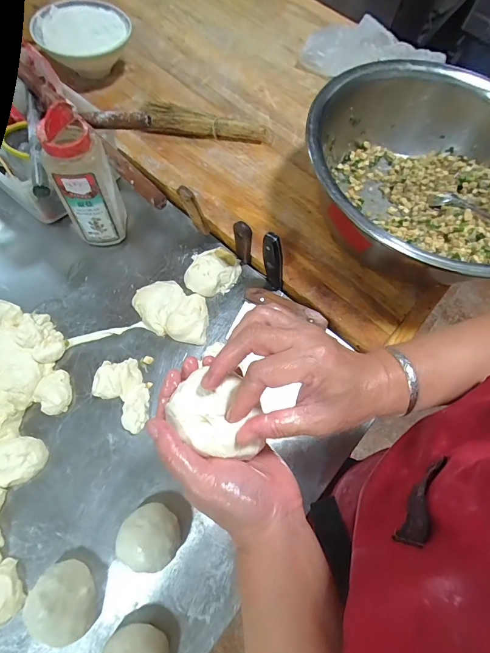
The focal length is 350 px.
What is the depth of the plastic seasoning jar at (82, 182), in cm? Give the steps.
Opposite edges: (54, 102), (110, 246)
Actual size ≈ 24.4 cm
Size in the image = √((110 - 54)² + (246 - 102)²) = 155 px
Distance from the camera = focal length · actual size / size in the image = 350 · 24.4 / 155 = 55.1 cm
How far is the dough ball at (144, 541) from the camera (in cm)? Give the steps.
Opposite edges: (149, 502), (149, 573)
Actual size ≈ 9.1 cm
Size in the image = 573 - 502 = 71 px
Distance from the camera = focal length · actual size / size in the image = 350 · 9.1 / 71 = 44.9 cm
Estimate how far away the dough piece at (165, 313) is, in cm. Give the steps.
Opposite edges: (132, 307), (207, 307)
Actual size ≈ 12.3 cm
Size in the image = 207 - 132 = 75 px
Distance from the camera = focal length · actual size / size in the image = 350 · 12.3 / 75 = 57.4 cm
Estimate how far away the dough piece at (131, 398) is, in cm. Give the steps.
Opposite edges: (131, 358), (131, 434)
Actual size ≈ 11.3 cm
Size in the image = 434 - 358 = 76 px
Distance from the camera = focal length · actual size / size in the image = 350 · 11.3 / 76 = 52.0 cm
